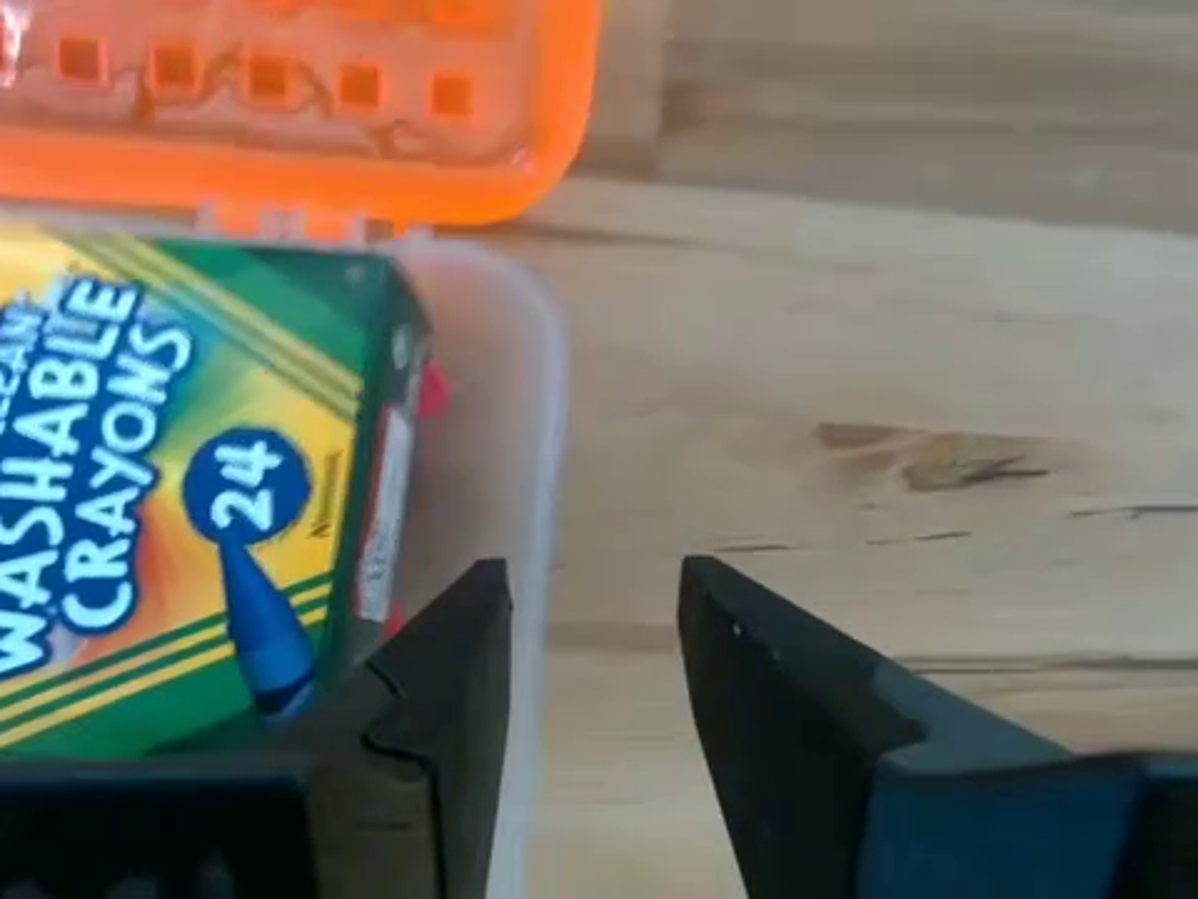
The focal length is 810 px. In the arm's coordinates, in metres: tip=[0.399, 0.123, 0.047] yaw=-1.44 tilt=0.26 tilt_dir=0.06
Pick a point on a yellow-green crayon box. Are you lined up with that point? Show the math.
Yellow-green crayon box: pixel (41, 475)
Where the gripper would land: (573, 512)
Error right in the image ≈ -0.071 m
Error up in the image ≈ 0.016 m
Image right, in the arm's axes = (cos(yaw), sin(yaw)) = (cos(-1.44), sin(-1.44)) = (0.130, -0.991)
Image up, in the arm's axes = (-sin(yaw), cos(yaw)) = (0.991, 0.130)
Move = error right × image right + error up × image up = -0.071 × (0.130, -0.991) + 0.016 × (0.991, 0.130) = (0.007, 0.072) m
New position = tip + move = (0.399, 0.123) + (0.007, 0.072) = (0.406, 0.195) m
Length of the move = √(0.007² + 0.072²) = 0.072 m
Lined up (within 0.02 m)? 0.072 ≥ 0.02, so no
